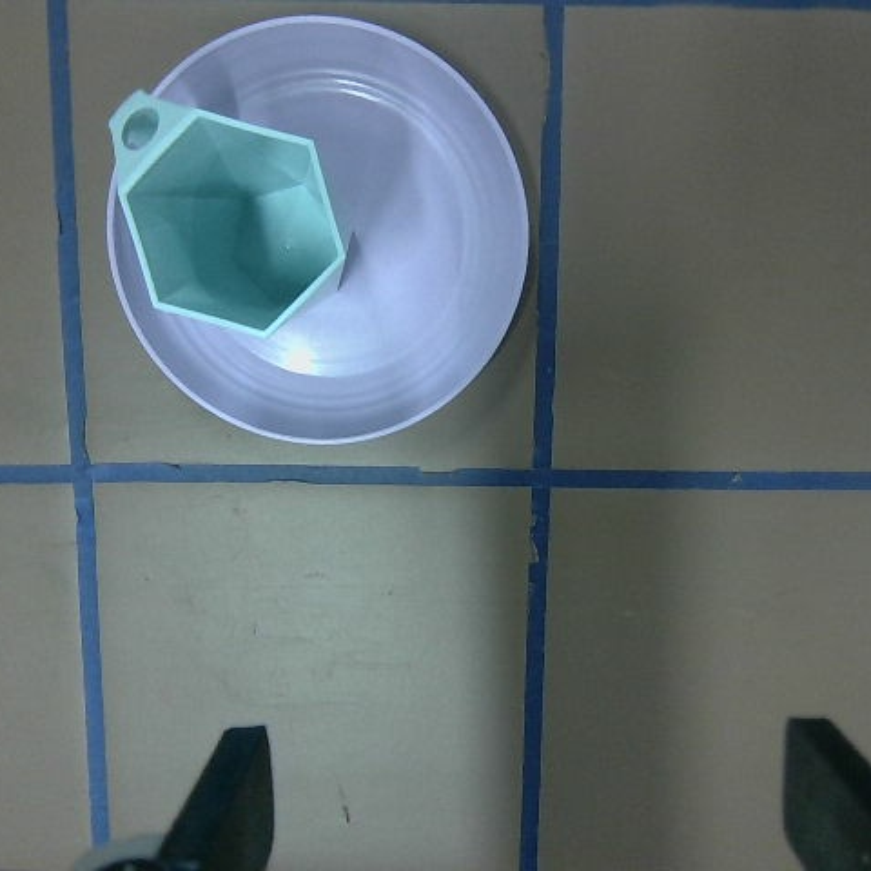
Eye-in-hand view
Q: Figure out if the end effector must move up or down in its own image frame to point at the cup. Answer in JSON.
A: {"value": "up"}
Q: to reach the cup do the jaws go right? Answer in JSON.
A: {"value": false}
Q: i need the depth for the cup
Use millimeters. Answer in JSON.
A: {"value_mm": 407}
